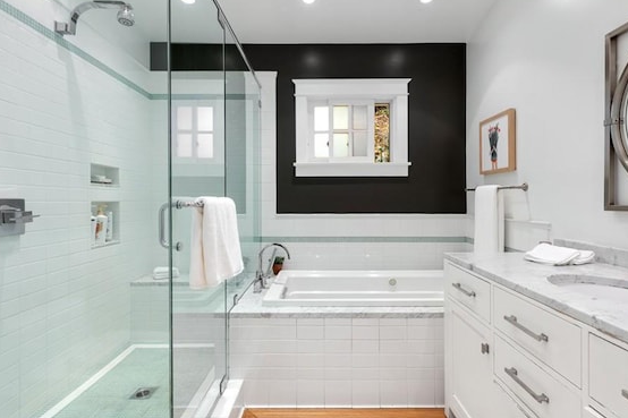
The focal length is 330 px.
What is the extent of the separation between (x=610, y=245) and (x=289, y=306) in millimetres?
1588

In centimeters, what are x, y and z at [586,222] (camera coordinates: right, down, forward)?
(126, 6, 153)

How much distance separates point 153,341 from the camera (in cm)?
169

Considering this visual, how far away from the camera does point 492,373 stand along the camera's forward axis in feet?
4.24

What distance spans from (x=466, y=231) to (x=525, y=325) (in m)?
1.94

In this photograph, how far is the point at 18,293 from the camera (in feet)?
4.90

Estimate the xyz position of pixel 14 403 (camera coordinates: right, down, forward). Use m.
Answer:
(-1.31, 0.85, 1.47)

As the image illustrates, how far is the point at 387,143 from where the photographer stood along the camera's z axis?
2.99 m

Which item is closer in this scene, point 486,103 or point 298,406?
point 298,406

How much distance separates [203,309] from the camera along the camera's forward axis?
1632mm

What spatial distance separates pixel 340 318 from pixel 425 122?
1894 mm

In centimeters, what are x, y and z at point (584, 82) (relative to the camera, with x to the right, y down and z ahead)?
(125, -59, 153)

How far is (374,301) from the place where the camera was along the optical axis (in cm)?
198

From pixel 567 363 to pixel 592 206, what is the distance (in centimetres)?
93

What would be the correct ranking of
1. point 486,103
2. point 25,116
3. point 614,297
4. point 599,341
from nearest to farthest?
point 599,341 → point 614,297 → point 25,116 → point 486,103

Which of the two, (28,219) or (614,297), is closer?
(614,297)

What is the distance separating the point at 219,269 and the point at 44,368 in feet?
3.30

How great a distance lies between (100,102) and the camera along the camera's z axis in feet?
6.13

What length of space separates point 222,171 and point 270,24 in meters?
1.43

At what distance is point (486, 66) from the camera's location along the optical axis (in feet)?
8.19

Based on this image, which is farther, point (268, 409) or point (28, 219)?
point (268, 409)

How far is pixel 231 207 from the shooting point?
1.74m

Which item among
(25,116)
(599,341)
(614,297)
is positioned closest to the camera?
(599,341)
